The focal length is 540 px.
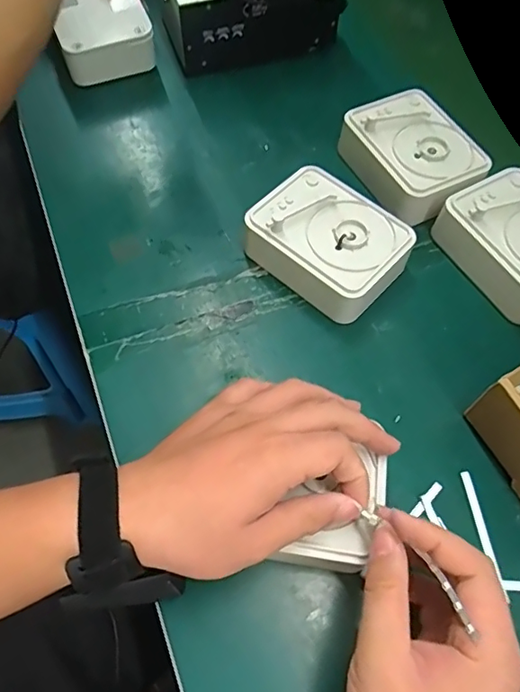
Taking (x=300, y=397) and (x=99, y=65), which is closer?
(x=300, y=397)

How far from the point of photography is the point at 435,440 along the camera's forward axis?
0.416 meters

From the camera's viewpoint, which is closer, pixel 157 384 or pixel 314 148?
pixel 157 384

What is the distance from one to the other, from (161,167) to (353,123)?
0.633ft

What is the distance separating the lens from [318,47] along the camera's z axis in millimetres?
622

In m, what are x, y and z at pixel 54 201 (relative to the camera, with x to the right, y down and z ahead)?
(-0.202, -0.142, 0.529)

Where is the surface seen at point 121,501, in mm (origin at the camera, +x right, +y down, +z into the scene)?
(-74, 83, 286)

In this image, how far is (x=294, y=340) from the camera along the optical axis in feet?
1.487

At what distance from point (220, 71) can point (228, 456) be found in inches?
19.12

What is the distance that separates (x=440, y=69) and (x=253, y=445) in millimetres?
614

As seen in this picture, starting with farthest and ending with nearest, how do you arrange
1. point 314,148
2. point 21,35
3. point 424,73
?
point 424,73 > point 314,148 > point 21,35

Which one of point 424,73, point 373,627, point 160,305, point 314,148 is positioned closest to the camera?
point 373,627

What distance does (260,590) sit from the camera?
0.358m

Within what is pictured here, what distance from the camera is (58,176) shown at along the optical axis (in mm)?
553

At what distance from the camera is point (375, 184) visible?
50.9 cm

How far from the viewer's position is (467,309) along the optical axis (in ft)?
1.559

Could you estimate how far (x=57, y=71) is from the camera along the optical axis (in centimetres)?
57.2

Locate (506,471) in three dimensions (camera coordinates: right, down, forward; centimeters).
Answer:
(18.4, 9.4, 40.1)

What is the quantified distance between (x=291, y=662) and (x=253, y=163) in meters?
0.439

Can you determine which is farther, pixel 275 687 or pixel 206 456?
pixel 275 687

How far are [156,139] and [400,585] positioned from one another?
1.562ft

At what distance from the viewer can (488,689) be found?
0.254 metres

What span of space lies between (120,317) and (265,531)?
23.7 centimetres
